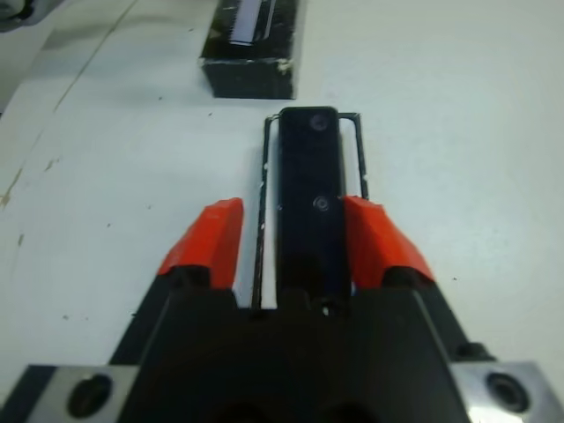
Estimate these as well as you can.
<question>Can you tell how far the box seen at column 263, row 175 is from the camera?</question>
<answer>Roughly 12.2 centimeters from the viewpoint.</answer>
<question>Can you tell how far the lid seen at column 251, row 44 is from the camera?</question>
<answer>Roughly 14.7 centimeters from the viewpoint.</answer>
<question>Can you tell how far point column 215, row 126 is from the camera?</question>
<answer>Roughly 16.0 centimeters from the viewpoint.</answer>
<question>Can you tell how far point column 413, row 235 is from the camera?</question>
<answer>Roughly 13.0 centimeters from the viewpoint.</answer>
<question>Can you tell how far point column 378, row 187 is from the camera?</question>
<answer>Roughly 14.1 centimeters from the viewpoint.</answer>
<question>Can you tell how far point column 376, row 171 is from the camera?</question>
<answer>Roughly 14.4 centimeters from the viewpoint.</answer>
